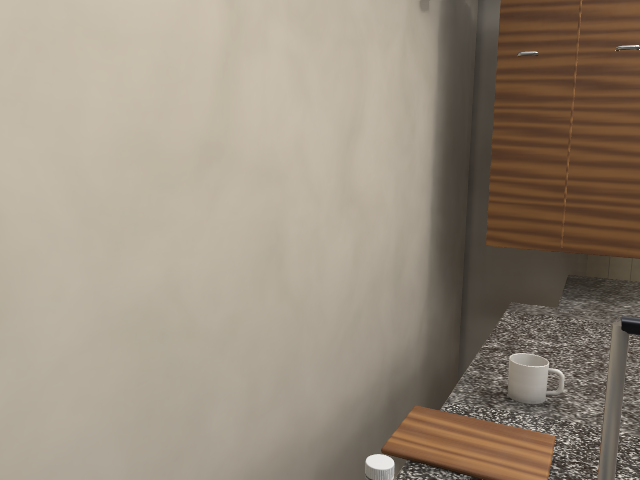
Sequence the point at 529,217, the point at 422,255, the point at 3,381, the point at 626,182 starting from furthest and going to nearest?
1. the point at 422,255
2. the point at 529,217
3. the point at 626,182
4. the point at 3,381

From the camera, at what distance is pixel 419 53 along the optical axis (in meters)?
2.241

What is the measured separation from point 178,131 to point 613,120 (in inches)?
71.16

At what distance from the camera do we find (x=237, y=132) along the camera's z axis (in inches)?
46.76

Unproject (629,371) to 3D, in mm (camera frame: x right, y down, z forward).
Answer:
(844, 358, 1543)

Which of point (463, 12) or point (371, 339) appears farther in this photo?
point (463, 12)

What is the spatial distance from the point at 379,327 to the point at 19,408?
1.449 metres

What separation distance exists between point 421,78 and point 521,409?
1.438m

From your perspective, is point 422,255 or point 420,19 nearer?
point 420,19

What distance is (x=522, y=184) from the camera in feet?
7.684

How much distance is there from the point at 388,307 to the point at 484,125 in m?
1.492

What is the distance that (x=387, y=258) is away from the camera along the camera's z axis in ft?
6.887

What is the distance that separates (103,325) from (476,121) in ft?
8.842

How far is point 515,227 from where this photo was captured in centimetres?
237.7

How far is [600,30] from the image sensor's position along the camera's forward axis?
2145 mm

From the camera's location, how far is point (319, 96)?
59.31 inches

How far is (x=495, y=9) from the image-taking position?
10.006 feet

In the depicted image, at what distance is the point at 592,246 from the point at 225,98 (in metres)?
1.721

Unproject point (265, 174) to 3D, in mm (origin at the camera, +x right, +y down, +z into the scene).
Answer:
(-125, -150, 1299)

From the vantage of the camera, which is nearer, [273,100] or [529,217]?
[273,100]

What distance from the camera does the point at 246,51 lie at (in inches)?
46.96

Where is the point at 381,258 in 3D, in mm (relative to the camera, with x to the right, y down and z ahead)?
(222, 67, 2041)

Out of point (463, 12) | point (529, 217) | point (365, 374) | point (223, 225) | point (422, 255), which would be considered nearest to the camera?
point (223, 225)
